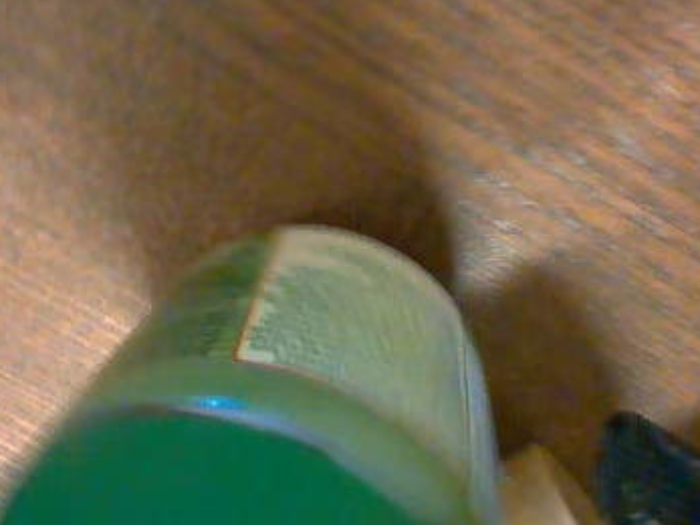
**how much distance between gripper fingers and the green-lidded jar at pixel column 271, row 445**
3 cm.

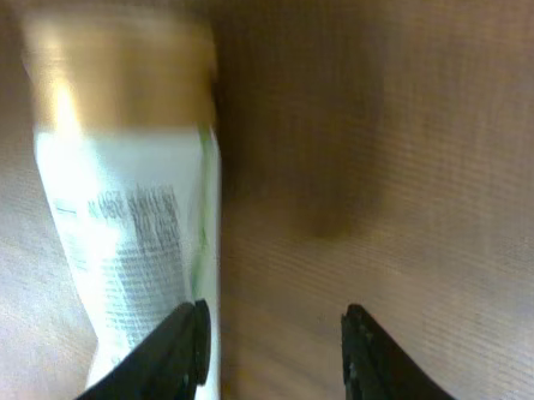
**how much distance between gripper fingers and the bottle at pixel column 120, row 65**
7 cm.

